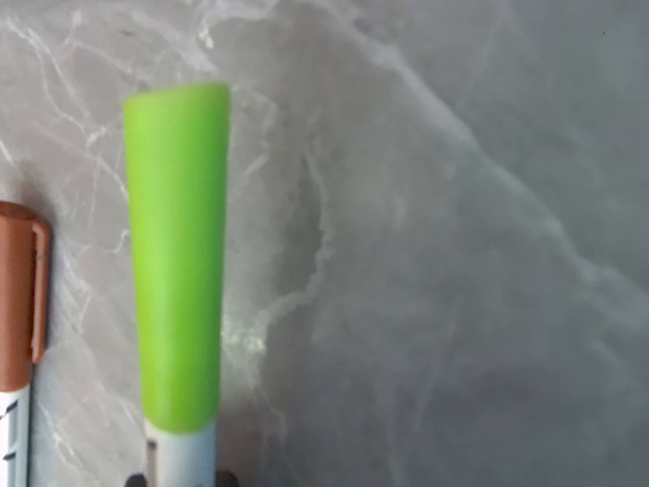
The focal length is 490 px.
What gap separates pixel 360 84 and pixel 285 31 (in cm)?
1.5

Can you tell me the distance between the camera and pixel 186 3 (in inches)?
3.34

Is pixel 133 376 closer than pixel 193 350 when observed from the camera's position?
No

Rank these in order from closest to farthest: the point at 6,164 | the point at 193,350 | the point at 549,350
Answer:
the point at 193,350, the point at 549,350, the point at 6,164

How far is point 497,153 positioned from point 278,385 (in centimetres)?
5.1

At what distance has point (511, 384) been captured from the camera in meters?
0.083

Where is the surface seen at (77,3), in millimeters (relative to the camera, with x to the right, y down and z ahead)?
(-51, -47, 90)

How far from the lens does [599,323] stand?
7.9 centimetres

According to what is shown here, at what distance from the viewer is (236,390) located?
3.73 inches

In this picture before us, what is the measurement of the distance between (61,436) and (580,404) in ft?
0.344

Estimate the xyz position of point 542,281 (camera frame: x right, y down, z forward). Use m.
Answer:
(0.028, 0.005, 0.080)

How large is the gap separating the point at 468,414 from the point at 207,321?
0.151ft

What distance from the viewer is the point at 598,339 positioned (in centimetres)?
8.0

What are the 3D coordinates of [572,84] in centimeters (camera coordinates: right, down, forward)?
(3.1, -2.0, 7.5)

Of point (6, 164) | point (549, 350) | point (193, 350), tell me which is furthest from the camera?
point (6, 164)

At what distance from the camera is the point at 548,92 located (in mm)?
76

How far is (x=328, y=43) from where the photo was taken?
8.1 cm

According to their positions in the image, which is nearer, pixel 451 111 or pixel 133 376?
pixel 451 111

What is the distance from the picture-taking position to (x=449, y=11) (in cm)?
7.7

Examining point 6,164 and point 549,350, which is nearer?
point 549,350

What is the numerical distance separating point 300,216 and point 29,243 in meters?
0.061

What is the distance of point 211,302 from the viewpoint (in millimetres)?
59
